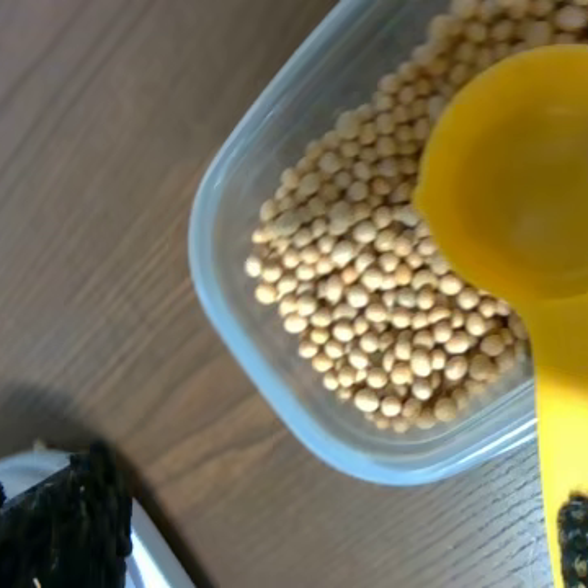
I'm trying to aim at the glossy yellow scoop at (557, 164) — tell me the sideways and up/down shift. Report lengths in centimeters.
=> right: 5.0 centimetres, up: 4.3 centimetres
what depth is the glossy yellow scoop at (557, 164) at
Report lengths in centimeters.
=> 14.2 centimetres
